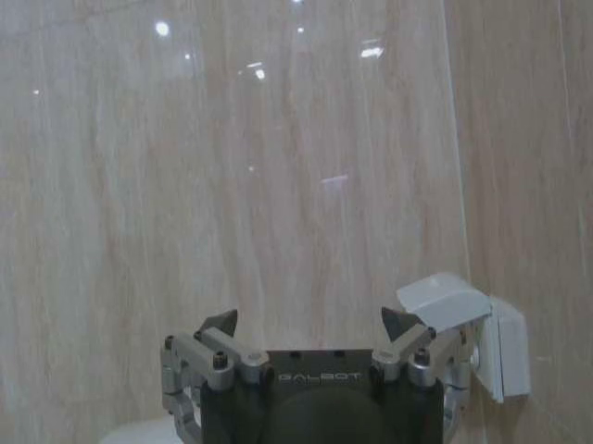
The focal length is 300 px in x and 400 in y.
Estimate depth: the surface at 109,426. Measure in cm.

51.0cm

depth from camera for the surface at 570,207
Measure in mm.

274mm

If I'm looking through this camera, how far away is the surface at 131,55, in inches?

19.6in

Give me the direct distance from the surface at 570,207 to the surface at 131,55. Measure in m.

0.607m

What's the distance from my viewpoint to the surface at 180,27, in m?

0.488m

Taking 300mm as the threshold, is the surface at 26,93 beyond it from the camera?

yes

